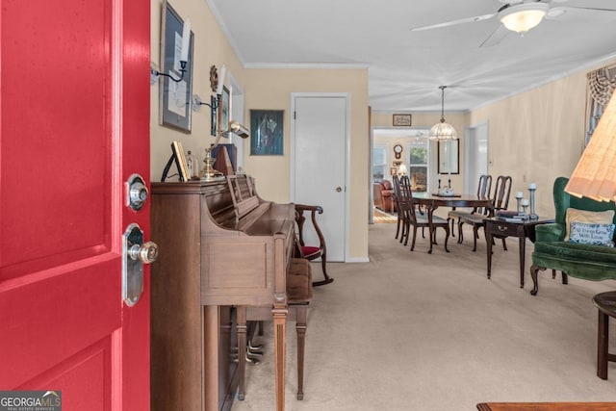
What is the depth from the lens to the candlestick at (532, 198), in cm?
424.2
